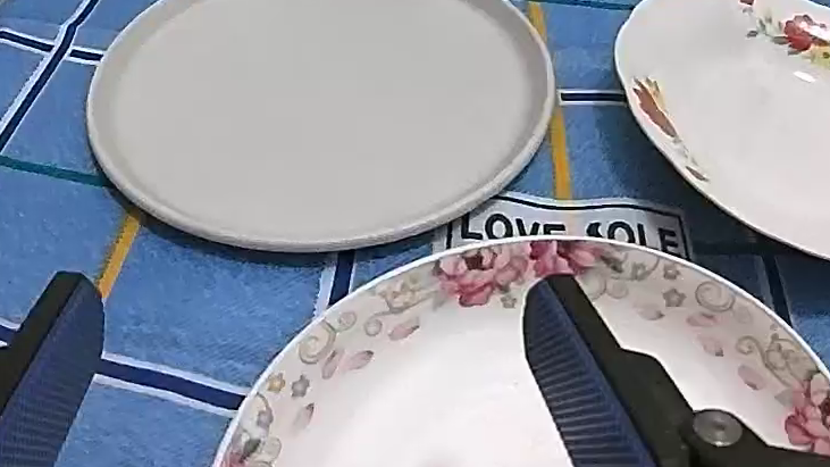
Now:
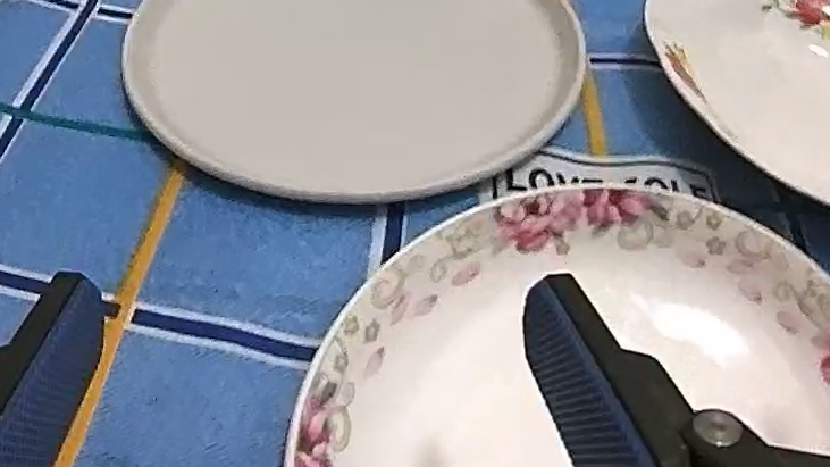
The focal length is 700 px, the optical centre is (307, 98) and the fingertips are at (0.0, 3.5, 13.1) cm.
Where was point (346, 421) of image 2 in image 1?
out of view
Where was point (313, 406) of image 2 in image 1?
[233, 462]
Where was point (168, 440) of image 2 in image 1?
out of view
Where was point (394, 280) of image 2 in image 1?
[325, 336]
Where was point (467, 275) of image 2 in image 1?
[405, 330]
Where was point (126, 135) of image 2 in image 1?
[87, 180]
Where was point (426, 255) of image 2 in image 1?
[359, 311]
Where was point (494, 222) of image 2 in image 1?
[433, 276]
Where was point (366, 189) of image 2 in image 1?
[317, 237]
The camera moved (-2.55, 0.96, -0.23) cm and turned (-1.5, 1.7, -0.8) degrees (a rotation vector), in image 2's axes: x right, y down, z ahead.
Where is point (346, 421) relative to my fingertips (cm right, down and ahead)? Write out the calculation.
Same point in image 1: out of view, so can't triangulate
Estimated depth: about 16.5 cm
Right of the camera: about 1.0 cm
Down from the camera: about 8.2 cm
From the fingertips = (right, down, depth) - fingertips = (1.0, 8.2, 16.5) - (0.0, 3.5, 13.1) = (1.0, 4.7, 3.4) cm
Is that point where the fingertips would close? no
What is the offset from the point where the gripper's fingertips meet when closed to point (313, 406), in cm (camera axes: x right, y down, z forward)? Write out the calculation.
Same point in image 1: (233, 462)
Lens distortion: too large to triangulate
Estimated depth: about 15.6 cm
Right of the camera: about 0.1 cm
Down from the camera: about 7.4 cm
From the fingertips = (right, down, depth) - fingertips = (0.1, 7.4, 15.6) - (0.0, 3.5, 13.1) = (0.1, 3.9, 2.5) cm
Is that point where the fingertips would close? no
